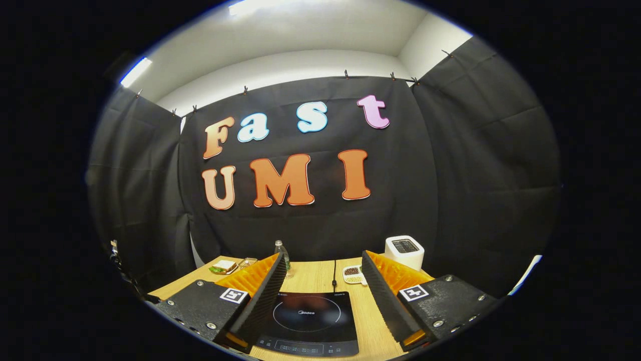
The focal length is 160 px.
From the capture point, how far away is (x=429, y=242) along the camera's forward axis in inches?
31.26

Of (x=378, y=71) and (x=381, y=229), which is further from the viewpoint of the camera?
(x=378, y=71)

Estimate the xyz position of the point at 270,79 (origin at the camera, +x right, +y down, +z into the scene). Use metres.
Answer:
(-0.431, -1.012, 1.035)

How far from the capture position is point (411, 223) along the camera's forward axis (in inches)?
32.19

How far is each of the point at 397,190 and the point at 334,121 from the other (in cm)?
60.0

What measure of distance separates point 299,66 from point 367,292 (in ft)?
5.801

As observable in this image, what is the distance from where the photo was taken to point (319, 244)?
854 millimetres

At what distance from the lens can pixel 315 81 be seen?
3.187 feet

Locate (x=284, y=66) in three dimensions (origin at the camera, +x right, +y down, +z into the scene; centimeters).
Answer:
(-33.7, -120.7, 104.7)

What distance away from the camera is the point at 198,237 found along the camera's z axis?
874 mm

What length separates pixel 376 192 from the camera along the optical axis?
85.2cm

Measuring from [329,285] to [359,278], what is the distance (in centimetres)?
12.8

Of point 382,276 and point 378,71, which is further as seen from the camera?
point 378,71

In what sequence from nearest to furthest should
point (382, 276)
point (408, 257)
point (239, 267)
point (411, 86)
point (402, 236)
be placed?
1. point (382, 276)
2. point (408, 257)
3. point (402, 236)
4. point (239, 267)
5. point (411, 86)

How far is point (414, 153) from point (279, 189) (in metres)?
0.847

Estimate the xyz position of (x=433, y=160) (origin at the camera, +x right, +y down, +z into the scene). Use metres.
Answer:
(0.711, -0.171, 0.828)

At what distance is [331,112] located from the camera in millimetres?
919

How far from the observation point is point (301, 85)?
974 mm

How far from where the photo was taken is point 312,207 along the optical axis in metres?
0.872

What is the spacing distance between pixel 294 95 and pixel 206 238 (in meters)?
1.352

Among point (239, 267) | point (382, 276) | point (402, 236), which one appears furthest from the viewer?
point (239, 267)

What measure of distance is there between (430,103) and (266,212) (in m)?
1.391

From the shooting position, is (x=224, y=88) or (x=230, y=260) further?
(x=224, y=88)
